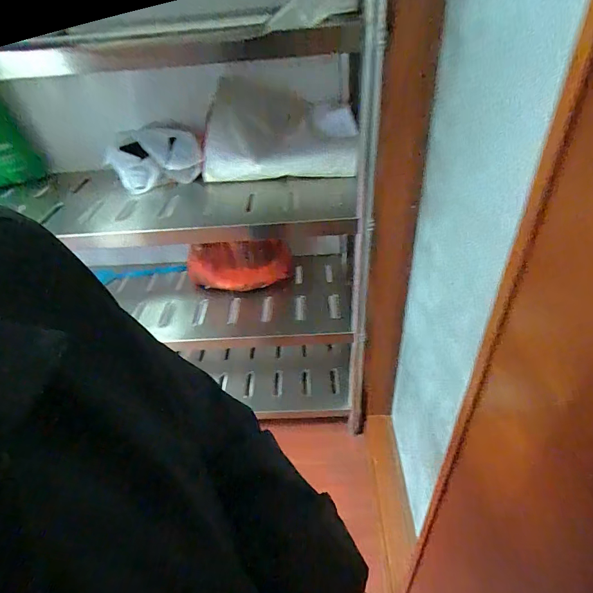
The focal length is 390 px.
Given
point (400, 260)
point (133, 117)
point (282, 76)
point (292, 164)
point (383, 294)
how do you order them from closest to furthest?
1. point (282, 76)
2. point (133, 117)
3. point (292, 164)
4. point (400, 260)
5. point (383, 294)

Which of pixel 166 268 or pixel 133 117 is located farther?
pixel 166 268

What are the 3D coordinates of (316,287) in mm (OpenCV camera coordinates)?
(72, -33, 1385)

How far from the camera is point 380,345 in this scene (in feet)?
4.581

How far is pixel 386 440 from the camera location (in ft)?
4.722

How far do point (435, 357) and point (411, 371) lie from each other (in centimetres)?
9.1

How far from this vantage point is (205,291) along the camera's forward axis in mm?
1296

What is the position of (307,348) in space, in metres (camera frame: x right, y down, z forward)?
(0.046, 0.214, 1.587)

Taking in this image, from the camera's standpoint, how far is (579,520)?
2.738 feet

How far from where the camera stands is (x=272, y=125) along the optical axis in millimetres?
878

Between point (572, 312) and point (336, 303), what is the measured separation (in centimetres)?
71.9

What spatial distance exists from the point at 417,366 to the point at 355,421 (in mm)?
525

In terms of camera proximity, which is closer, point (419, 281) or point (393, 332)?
point (419, 281)

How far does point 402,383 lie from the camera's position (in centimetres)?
109.2

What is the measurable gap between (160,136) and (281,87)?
0.340 m

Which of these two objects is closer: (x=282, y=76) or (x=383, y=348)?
(x=282, y=76)

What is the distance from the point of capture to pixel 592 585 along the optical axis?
0.797m

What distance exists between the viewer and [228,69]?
81.6 cm

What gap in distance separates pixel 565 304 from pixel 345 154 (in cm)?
55.7

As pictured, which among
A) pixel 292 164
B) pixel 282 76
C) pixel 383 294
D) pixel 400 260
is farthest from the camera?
pixel 383 294

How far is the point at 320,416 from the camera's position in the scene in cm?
150.0

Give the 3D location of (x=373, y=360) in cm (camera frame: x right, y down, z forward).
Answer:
(28.3, 23.6, 142.8)

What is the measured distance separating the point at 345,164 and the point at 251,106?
0.856 feet
